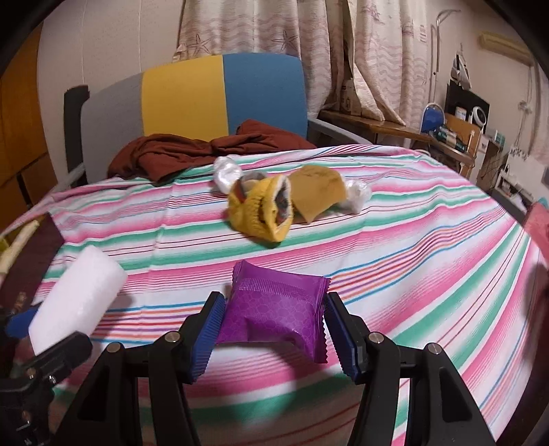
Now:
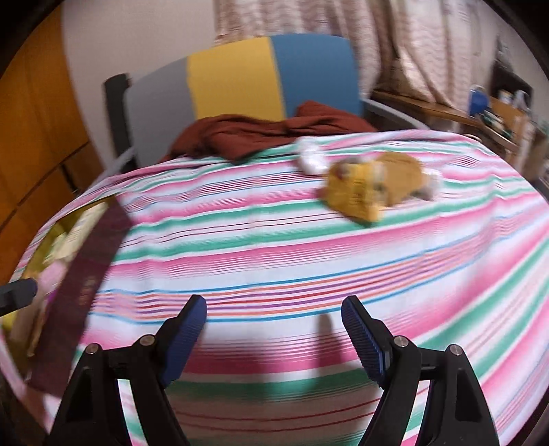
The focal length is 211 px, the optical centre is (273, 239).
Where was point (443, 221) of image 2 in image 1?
[367, 236]
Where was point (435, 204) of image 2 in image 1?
[359, 218]
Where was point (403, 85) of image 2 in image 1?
[353, 104]
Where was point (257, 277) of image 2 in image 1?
[147, 300]
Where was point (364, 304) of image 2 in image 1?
hidden
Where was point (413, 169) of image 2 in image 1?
[329, 182]
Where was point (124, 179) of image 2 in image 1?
[65, 197]
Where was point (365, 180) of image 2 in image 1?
[265, 197]
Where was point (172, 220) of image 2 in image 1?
[92, 241]
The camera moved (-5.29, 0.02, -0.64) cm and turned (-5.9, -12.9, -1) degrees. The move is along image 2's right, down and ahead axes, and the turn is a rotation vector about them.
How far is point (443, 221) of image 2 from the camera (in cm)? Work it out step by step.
Same point in image 1: (367, 236)
Lens distortion: too large to triangulate
Estimated depth ≈ 18.5 cm
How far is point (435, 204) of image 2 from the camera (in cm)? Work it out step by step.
Same point in image 1: (359, 218)
Lens distortion: too large to triangulate
Estimated depth ≈ 20.6 cm
